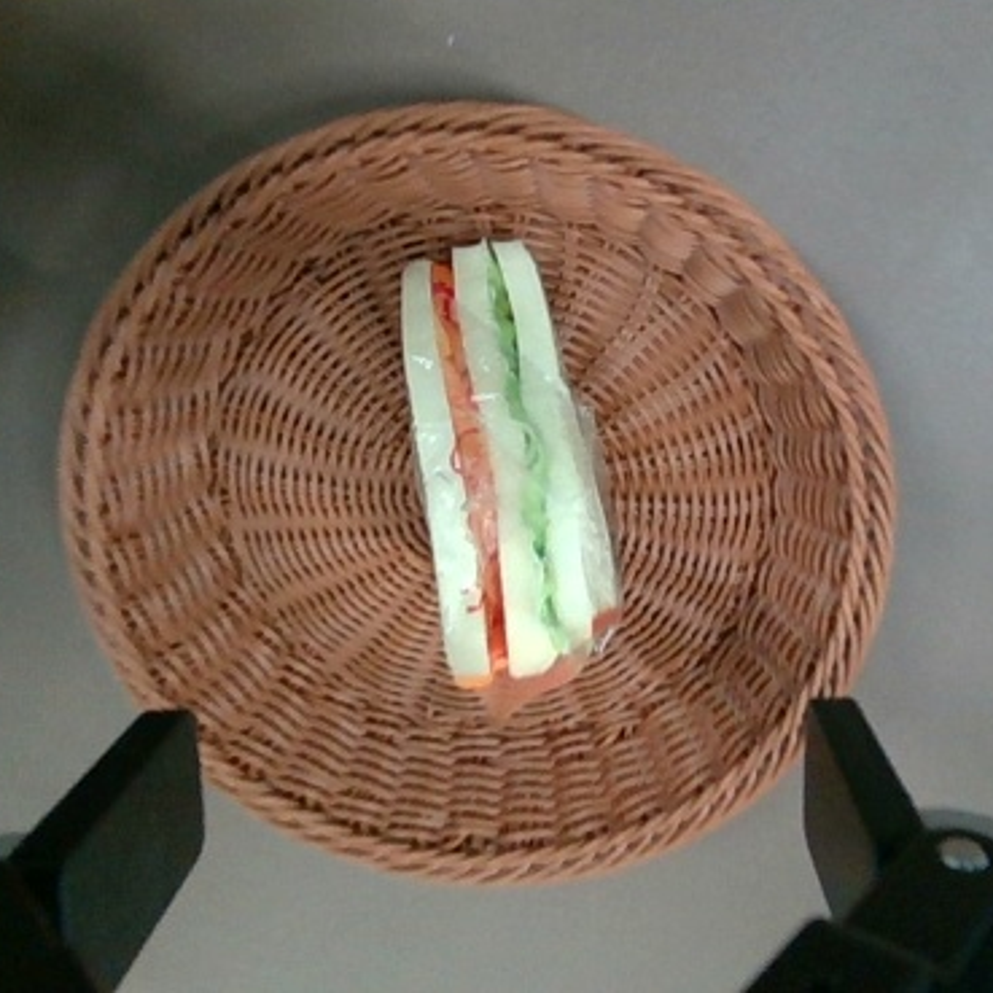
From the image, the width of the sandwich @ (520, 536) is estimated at 5.4cm.
